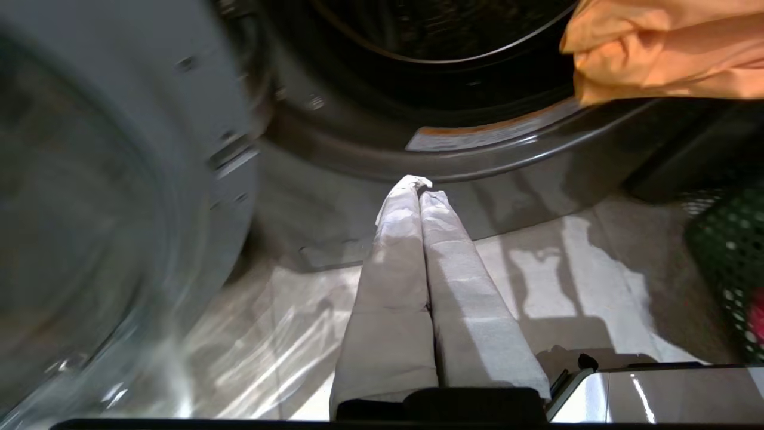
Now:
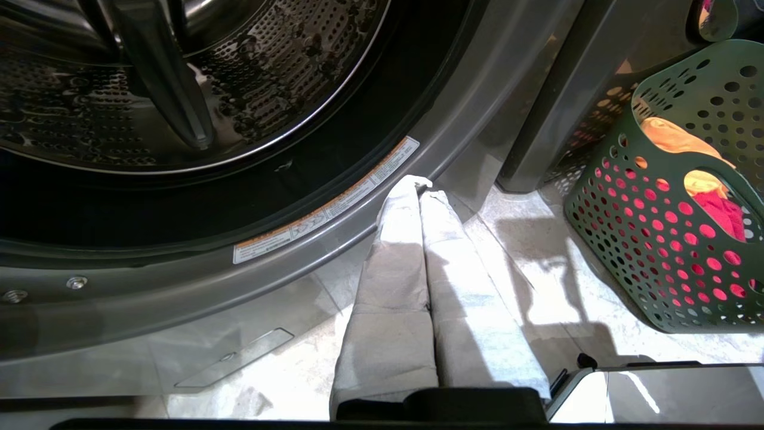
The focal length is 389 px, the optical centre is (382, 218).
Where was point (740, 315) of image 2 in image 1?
out of view
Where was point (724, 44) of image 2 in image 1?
out of view
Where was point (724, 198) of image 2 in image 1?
out of view
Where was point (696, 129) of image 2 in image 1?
out of view
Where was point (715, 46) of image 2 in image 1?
out of view
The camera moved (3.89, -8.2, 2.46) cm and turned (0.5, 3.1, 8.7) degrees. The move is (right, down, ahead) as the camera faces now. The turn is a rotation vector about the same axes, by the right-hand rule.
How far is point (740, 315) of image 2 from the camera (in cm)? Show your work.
Match in image 1: out of view, so can't triangulate
Estimated depth: about 51.2 cm
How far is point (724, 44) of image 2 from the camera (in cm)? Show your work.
Match in image 1: out of view, so can't triangulate
Estimated depth: about 54.8 cm
